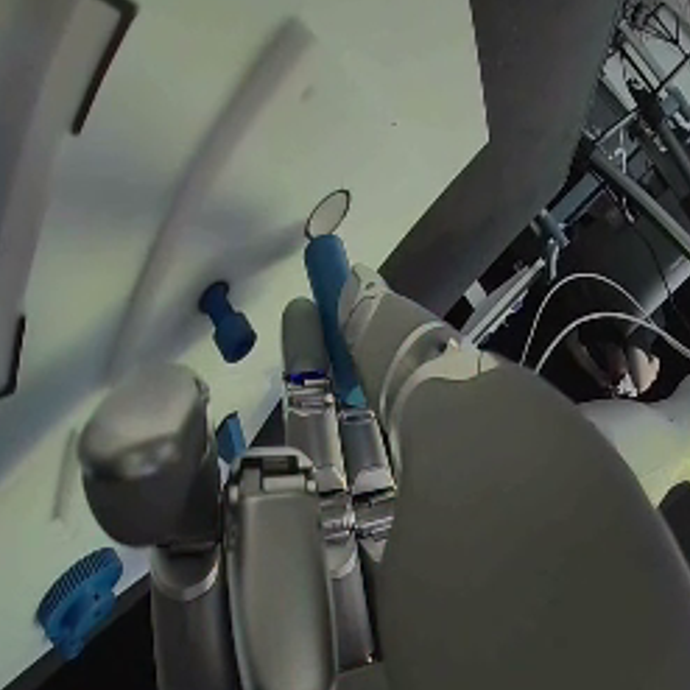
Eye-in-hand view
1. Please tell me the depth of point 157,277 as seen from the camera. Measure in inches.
Around 4.5 inches.
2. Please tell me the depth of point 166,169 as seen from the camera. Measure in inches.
Around 3.7 inches.
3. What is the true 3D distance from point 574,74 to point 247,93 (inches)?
Around 10.3 inches.
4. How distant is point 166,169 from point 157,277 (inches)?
Around 1.1 inches.
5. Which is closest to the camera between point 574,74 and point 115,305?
Point 115,305.
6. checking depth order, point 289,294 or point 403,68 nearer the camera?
Point 403,68.
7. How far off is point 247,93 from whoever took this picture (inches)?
Around 3.8 inches.
